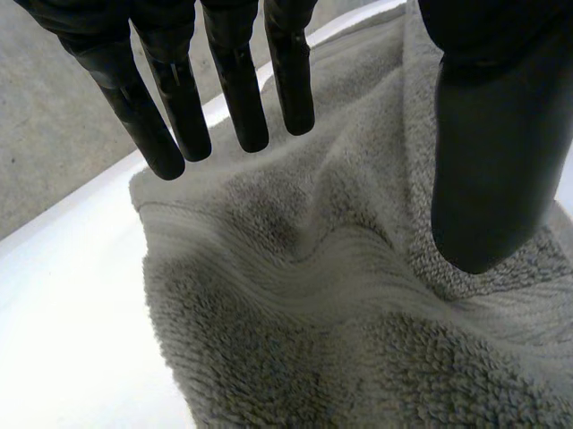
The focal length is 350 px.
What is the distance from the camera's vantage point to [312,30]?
0.942 metres

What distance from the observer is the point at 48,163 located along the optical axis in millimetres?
650

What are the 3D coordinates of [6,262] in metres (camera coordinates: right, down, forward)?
(-0.406, 0.065, 0.504)

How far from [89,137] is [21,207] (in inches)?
6.99

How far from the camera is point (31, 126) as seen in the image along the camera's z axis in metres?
0.625

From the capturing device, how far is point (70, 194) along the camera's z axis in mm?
670

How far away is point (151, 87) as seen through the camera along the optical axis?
2.402 feet

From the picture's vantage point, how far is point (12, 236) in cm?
60.2

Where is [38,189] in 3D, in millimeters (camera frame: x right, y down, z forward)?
(-462, -51, 648)

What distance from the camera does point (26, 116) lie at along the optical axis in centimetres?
61.8

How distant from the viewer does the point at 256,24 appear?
33.20 inches

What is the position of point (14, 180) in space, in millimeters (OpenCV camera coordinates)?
(-489, -66, 625)

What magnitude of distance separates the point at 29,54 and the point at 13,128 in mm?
130

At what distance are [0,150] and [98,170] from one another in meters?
0.154

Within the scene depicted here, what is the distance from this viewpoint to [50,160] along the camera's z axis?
651 millimetres
